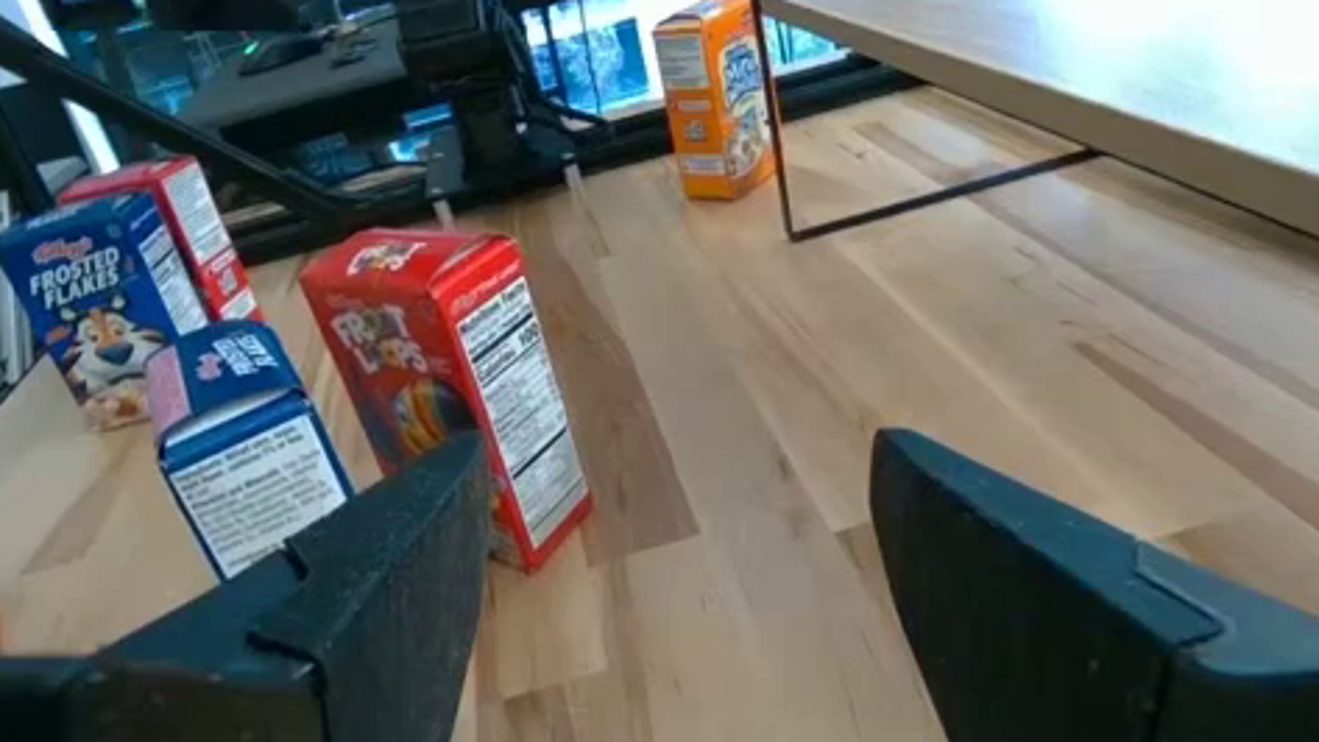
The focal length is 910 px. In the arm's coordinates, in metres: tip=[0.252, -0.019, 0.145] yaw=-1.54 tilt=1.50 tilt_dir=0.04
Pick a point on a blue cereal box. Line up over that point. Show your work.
Blue cereal box: pixel (249, 467)
Where the gripper would land: below the image
Error right in the image ≈ -0.117 m
Error up in the image ≈ 0.106 m
Image right, in the arm's axes = (cos(yaw), sin(yaw)) = (cos(-1.54), sin(-1.54)) = (0.031, -1.000)
Image up, in the arm's axes = (-sin(yaw), cos(yaw)) = (1.000, 0.031)
Move = error right * image right + error up * image up = -0.117 * (0.031, -1.000) + 0.106 * (1.000, 0.031) = (0.102, 0.120) m
Target = tip + move = (0.252, -0.019) + (0.102, 0.120) = (0.354, 0.101) m
Distance to move = sqrt(0.102^2 + 0.120^2) = 0.157 m
Lined up already (within 0.02 m)? 0.157 >= 0.02, so no
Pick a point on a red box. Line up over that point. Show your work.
Red box: pixel (416, 297)
Where the gripper would land: below the image
Error right in the image ≈ -0.081 m
Error up in the image ≈ 0.175 m
Image right, in the arm's axes = (cos(yaw), sin(yaw)) = (cos(-1.54), sin(-1.54)) = (0.031, -1.000)
Image up, in the arm's axes = (-sin(yaw), cos(yaw)) = (1.000, 0.031)
Move = error right * image right + error up * image up = -0.081 * (0.031, -1.000) + 0.175 * (1.000, 0.031) = (0.172, 0.086) m
Target = tip + move = (0.252, -0.019) + (0.172, 0.086) = (0.424, 0.067) m
Distance to move = sqrt(0.172^2 + 0.086^2) = 0.192 m
Lined up already (within 0.02 m)? 0.192 >= 0.02, so no
